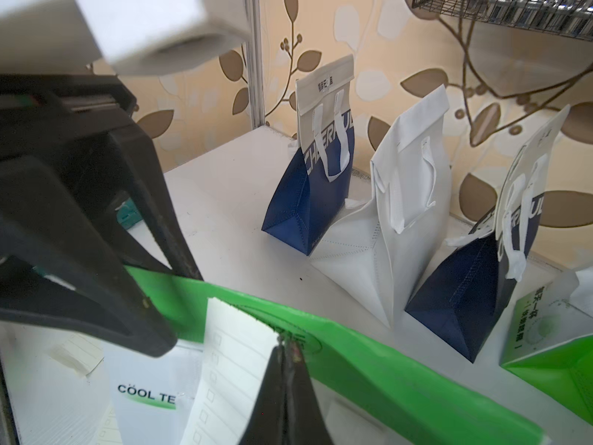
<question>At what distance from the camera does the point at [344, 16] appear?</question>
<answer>20.6 inches</answer>
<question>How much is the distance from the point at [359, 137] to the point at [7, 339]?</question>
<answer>29.2 inches</answer>
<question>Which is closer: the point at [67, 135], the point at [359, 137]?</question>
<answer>the point at [67, 135]</answer>
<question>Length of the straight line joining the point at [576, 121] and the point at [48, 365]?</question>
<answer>32.6 inches</answer>
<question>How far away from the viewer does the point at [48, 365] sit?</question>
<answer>12.6 inches</answer>
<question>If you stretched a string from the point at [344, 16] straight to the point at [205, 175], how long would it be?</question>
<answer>17.8 inches</answer>
